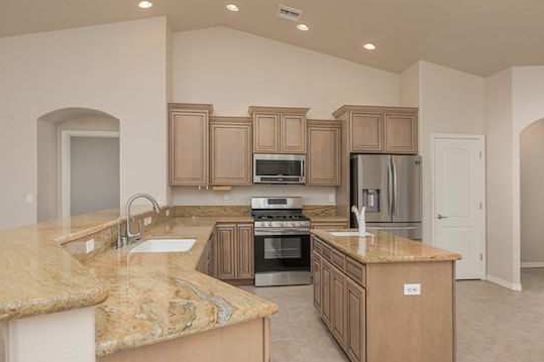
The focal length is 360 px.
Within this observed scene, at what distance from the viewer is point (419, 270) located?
7.32 ft

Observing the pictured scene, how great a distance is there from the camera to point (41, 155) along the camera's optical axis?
15.6ft

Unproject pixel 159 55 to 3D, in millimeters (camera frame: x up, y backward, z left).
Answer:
(1621, -4744, 1446)

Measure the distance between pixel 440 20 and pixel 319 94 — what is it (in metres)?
2.07

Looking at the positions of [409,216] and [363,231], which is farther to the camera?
[409,216]

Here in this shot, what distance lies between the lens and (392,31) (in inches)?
173

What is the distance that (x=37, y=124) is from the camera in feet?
15.2

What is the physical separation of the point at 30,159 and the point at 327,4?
4059mm

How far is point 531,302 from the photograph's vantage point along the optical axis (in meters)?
3.94

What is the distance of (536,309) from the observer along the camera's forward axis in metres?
3.71

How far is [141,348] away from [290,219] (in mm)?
3903

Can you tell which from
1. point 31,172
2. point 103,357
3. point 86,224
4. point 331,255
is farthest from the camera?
point 31,172

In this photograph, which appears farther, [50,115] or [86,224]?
[50,115]

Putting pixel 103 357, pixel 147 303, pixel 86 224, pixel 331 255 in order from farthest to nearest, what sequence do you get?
1. pixel 331 255
2. pixel 86 224
3. pixel 147 303
4. pixel 103 357

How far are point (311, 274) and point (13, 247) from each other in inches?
155

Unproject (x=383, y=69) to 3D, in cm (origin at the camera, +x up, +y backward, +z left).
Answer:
(177, -561, -176)

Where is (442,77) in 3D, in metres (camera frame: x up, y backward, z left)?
(1.46, -4.94, -2.40)

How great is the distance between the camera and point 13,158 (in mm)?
4555

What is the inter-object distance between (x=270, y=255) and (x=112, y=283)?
3.35 m

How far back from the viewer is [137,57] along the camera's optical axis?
15.5ft

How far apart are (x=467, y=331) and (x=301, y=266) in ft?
7.10

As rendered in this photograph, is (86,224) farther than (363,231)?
No

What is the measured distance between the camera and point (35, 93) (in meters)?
4.59
